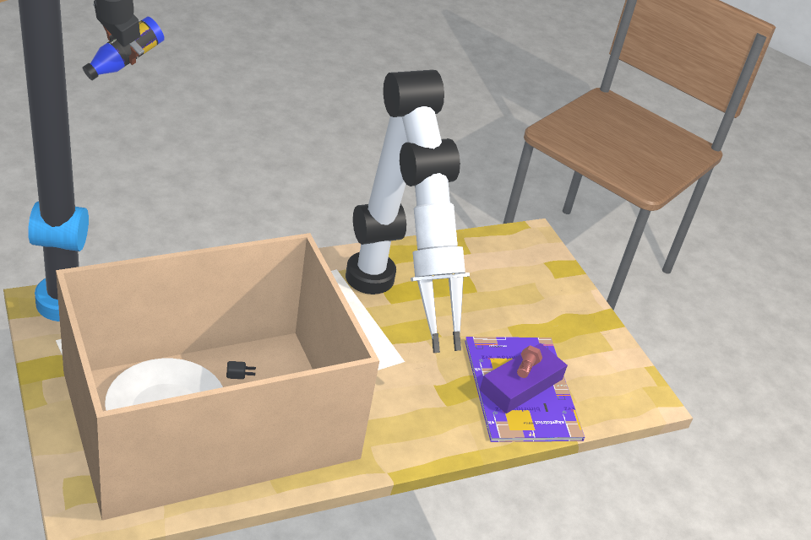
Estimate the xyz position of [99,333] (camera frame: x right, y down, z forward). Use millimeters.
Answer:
(-483, 101, 1699)

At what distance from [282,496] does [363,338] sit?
0.27m

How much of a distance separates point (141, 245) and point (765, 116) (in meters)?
2.49

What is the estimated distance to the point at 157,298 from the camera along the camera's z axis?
170.0 centimetres

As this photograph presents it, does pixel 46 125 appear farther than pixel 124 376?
No

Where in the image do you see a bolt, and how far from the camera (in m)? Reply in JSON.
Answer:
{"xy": [529, 360], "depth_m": 1.817}

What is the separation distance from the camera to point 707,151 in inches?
119.16

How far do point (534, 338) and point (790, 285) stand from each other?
1727 millimetres

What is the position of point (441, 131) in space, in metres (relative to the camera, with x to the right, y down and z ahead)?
(0.125, -0.484, 3.754)

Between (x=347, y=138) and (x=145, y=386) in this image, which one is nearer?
(x=145, y=386)

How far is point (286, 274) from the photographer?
178.0cm

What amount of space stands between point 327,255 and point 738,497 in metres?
1.30

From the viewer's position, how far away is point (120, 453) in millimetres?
1461

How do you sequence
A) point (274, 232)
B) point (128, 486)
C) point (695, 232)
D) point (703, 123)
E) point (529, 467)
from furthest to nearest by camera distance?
point (703, 123), point (695, 232), point (274, 232), point (529, 467), point (128, 486)

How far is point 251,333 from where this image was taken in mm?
1838

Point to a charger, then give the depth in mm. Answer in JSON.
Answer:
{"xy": [238, 369], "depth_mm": 1765}

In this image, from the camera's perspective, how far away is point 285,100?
3750 millimetres

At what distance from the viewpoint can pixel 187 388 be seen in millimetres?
1742

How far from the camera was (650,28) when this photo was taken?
3.02 m
